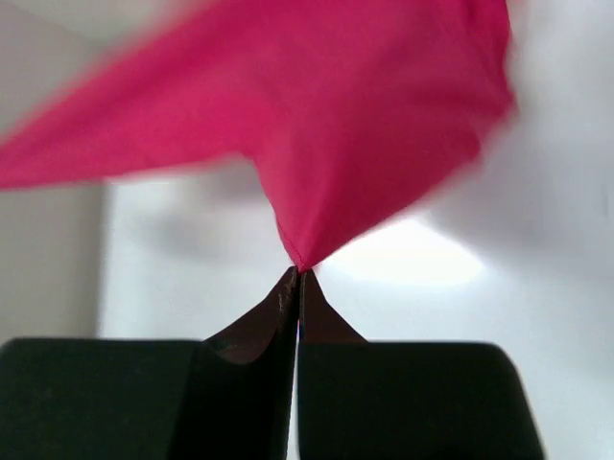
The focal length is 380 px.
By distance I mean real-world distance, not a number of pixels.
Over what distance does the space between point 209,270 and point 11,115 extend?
468 millimetres

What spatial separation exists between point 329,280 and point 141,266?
423 millimetres

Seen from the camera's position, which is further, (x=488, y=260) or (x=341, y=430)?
(x=488, y=260)

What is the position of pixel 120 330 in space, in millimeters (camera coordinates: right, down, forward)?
(-388, 205, 743)

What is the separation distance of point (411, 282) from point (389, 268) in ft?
0.095

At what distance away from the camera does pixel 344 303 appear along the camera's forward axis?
1.539 ft

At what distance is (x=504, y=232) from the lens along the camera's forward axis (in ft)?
1.229

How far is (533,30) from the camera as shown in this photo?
37.4 cm

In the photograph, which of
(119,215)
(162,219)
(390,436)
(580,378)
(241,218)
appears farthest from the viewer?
(119,215)

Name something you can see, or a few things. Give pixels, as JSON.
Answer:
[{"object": "cloth", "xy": [326, 125]}]

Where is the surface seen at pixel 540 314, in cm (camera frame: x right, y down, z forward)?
(21.2, 8.3, 35.2)

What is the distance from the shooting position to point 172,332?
0.637 metres

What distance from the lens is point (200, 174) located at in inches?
25.31

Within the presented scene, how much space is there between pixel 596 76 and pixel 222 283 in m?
0.528

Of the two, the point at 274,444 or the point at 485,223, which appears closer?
the point at 274,444

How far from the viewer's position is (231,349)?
0.073m

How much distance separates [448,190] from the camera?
0.408 meters

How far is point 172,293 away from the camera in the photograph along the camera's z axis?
66.0 cm
